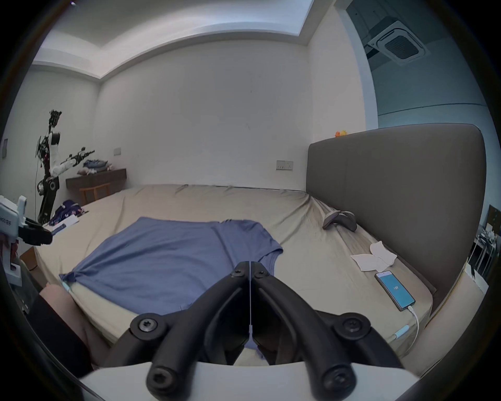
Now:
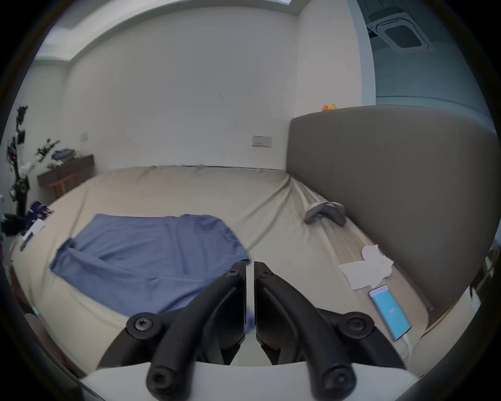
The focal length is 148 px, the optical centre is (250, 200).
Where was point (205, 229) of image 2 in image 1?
[246, 230]
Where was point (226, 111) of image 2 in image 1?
[252, 137]
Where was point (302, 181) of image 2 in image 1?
[320, 199]
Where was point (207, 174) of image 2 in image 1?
[237, 193]
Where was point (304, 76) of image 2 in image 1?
[319, 104]
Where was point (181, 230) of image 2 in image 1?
[226, 231]
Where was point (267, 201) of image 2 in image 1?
[292, 214]
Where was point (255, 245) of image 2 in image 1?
[285, 242]
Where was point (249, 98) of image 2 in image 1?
[272, 126]
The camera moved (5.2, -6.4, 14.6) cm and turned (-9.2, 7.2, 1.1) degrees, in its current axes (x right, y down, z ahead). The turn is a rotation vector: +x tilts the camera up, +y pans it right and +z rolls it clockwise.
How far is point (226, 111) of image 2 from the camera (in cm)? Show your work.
Same point in image 1: (252, 137)
Lens distortion: too large to triangulate
Depth by eye ≈ 113.8 cm
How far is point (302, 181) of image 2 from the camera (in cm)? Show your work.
Same point in image 1: (320, 199)
Lens distortion: too large to triangulate
Depth by eye ≈ 102.1 cm
